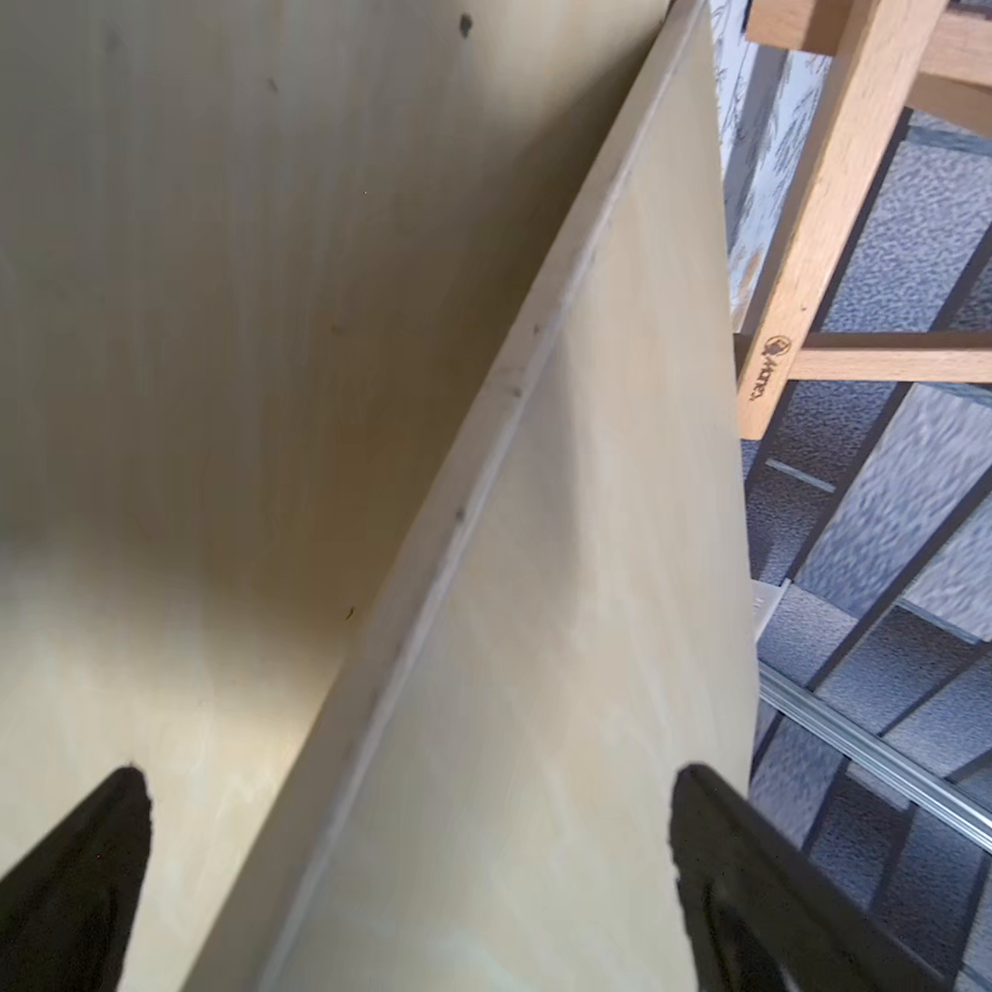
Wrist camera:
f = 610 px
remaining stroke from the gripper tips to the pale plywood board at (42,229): 1.8 cm
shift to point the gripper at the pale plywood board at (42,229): left 4.6 cm; up 7.6 cm
